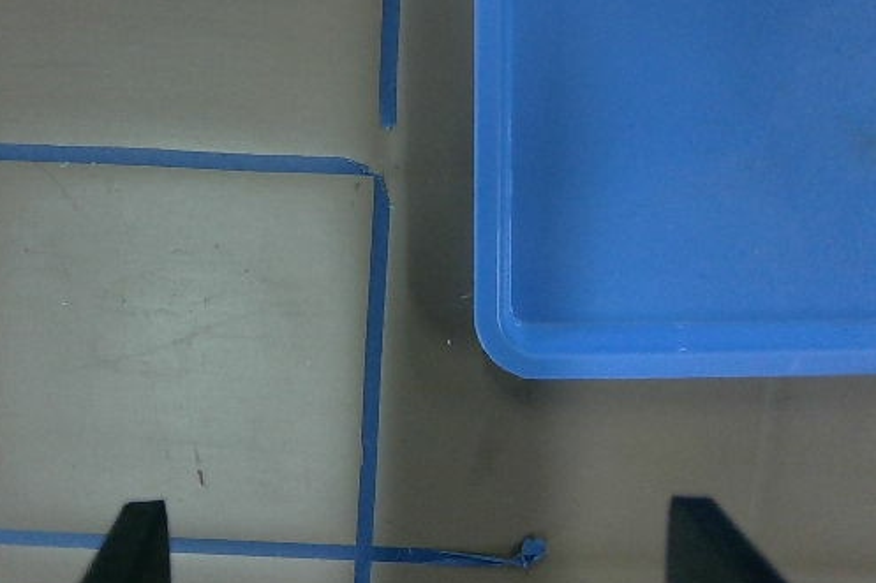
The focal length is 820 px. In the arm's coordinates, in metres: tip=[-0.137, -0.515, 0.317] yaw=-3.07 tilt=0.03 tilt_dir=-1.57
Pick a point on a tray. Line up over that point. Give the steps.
Tray: pixel (697, 51)
Going straight down, the gripper lands at: (383, 265)
Offset right in the image ≈ 0.180 m
Offset up in the image ≈ 0.120 m
Image right, in the arm's axes = (cos(yaw), sin(yaw)) = (cos(-3.07), sin(-3.07)) = (-0.997, -0.072)
Image up, in the arm's axes = (-sin(yaw), cos(yaw)) = (0.072, -0.997)
Move = offset right × image right + offset up × image up = 0.180 × (-0.997, -0.072) + 0.120 × (0.072, -0.997) = (-0.171, -0.133) m
New position = tip + move = (-0.137, -0.515) + (-0.171, -0.133) = (-0.308, -0.648) m
Length of the move = √((-0.171)² + (-0.133)²) = 0.217 m
Already lined up (within 0.02 m)? 0.217 ≥ 0.02, so no
